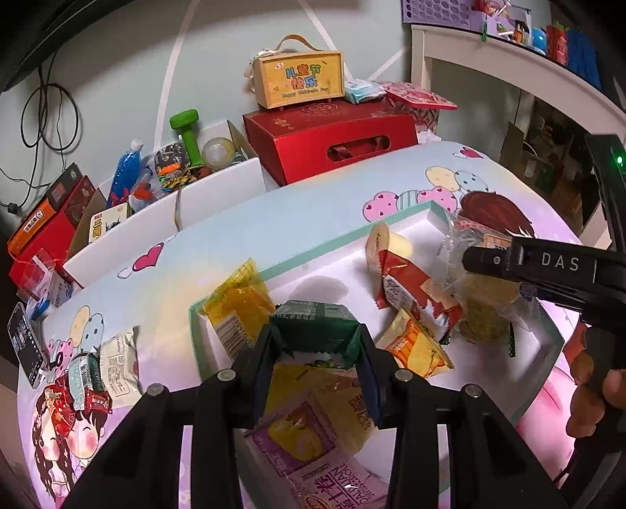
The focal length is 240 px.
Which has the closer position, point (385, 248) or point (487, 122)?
point (385, 248)

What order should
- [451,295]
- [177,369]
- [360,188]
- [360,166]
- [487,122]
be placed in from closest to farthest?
[451,295] → [177,369] → [360,188] → [360,166] → [487,122]

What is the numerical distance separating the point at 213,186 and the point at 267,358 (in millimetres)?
315

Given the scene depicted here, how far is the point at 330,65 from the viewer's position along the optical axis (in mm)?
420

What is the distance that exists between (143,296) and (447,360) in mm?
328

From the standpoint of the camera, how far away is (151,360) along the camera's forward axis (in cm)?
19.6

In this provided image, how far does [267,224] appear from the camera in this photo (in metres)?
0.299

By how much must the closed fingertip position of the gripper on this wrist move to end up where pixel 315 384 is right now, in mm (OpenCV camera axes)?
(3, 44, 22)

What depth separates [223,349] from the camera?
0.199m

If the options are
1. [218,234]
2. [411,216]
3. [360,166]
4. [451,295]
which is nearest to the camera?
[451,295]

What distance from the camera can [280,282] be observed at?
0.232 metres

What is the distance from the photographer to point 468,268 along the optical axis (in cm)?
14.0

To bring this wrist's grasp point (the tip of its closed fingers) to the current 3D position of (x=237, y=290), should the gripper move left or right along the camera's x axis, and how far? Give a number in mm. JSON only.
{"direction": "left", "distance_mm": 58}

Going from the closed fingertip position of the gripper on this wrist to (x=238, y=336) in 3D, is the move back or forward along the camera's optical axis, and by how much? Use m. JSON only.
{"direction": "forward", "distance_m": 0.026}

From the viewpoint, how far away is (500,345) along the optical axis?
0.170 metres

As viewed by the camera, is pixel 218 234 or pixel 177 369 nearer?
pixel 177 369

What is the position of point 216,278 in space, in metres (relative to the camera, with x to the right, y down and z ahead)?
(-0.106, 0.010, 0.253)

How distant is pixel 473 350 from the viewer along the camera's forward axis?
17.5 cm

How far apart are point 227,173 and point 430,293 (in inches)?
12.47

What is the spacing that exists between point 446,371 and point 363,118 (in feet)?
1.514

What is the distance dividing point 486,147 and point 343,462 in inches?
64.97

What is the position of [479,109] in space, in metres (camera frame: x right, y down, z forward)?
(0.877, -0.835, 0.815)

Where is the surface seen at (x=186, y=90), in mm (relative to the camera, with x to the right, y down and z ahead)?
(-307, -439, 406)

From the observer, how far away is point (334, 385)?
146mm

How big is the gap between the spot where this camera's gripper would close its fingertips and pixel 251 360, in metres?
0.048

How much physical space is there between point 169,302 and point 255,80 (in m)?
0.532
